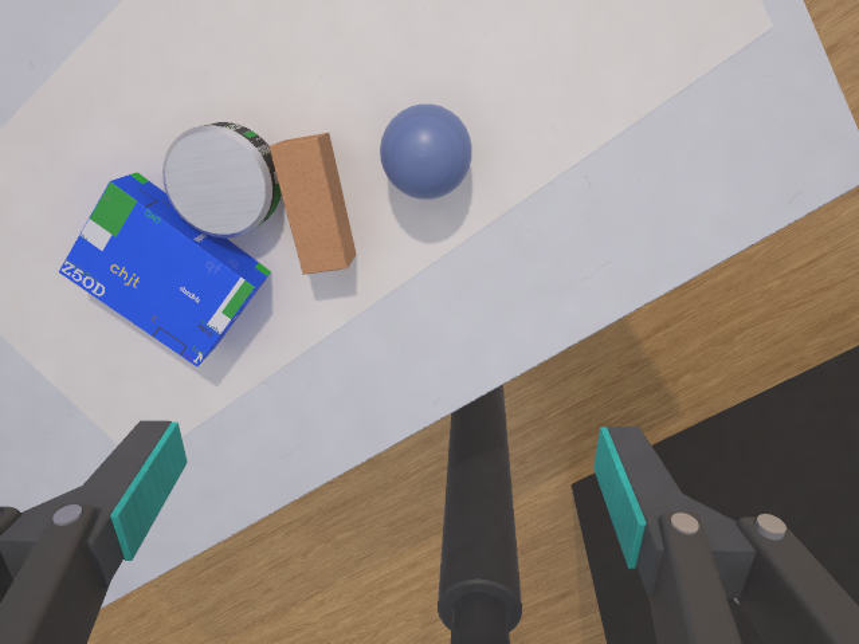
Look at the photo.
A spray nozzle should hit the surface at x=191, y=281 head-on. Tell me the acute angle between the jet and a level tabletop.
90 degrees
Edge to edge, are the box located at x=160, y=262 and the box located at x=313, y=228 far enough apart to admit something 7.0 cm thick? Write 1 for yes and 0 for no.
0
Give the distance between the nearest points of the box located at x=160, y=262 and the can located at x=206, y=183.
0.5 cm
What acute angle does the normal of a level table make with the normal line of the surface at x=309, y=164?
0 degrees
